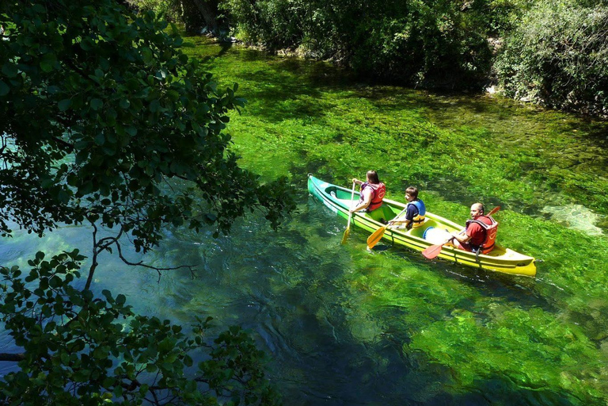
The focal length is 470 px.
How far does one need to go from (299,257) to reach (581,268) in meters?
4.53

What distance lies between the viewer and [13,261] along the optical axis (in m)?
7.54

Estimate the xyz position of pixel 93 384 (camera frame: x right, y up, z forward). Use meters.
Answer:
(-1.12, -0.96, 2.51)

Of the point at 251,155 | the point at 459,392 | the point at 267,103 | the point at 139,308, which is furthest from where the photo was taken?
the point at 267,103

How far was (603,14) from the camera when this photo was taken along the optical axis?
12461 millimetres

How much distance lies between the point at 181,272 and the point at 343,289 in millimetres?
2609

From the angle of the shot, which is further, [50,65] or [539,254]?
[539,254]

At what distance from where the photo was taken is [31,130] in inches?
114

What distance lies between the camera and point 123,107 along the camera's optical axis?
8.13 feet

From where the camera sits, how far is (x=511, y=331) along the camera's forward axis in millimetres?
6375

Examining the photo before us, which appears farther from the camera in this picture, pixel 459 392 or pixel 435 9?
pixel 435 9

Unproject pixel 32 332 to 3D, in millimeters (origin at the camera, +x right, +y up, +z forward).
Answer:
(-1419, -676, 2473)

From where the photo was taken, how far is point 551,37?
45.6 ft

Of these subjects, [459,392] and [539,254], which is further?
[539,254]

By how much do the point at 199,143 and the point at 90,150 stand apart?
2.20ft

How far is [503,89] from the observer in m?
16.5

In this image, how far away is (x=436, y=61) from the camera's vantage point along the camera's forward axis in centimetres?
1731

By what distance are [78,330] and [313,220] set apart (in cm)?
683

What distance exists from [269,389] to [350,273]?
4949mm

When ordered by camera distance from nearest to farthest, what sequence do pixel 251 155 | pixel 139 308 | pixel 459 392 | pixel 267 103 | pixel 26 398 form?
pixel 26 398
pixel 459 392
pixel 139 308
pixel 251 155
pixel 267 103

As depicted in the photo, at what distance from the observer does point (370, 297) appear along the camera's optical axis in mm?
7090

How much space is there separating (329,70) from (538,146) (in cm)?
1047

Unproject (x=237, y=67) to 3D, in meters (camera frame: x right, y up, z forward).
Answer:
(-2.90, 5.85, 20.52)
